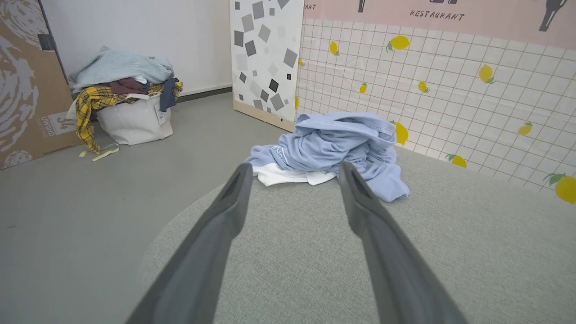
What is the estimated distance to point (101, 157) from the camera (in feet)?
3.361

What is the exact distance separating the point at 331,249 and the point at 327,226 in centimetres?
3.4

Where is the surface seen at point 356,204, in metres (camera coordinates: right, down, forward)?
(0.026, 0.019, 0.083)

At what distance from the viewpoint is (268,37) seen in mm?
1200

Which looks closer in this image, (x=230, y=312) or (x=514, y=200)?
(x=230, y=312)

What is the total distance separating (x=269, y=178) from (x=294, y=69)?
96.4cm

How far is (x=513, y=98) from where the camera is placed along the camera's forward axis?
0.706 metres

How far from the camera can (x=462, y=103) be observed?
79.8cm

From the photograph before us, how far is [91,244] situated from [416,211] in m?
0.863

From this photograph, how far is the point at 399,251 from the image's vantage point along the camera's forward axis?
62 millimetres

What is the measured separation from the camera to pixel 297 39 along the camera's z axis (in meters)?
1.104

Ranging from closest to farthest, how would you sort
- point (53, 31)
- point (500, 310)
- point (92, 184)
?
point (500, 310) < point (92, 184) < point (53, 31)

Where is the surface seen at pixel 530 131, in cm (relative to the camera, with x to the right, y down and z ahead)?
(83.4, -7.8, 70.6)

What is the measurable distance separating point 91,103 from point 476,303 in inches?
51.56

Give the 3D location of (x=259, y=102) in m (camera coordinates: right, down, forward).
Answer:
(-0.177, -0.339, 1.434)

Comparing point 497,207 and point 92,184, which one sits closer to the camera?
point 497,207

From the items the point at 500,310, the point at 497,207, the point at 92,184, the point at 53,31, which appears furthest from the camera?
the point at 53,31

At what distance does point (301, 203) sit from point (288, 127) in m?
1.072

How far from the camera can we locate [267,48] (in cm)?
123.5

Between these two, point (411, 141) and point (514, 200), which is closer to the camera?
point (514, 200)

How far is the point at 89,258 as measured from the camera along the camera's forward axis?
59.7cm

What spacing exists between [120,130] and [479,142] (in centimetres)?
159.8

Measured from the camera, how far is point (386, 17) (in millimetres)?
840
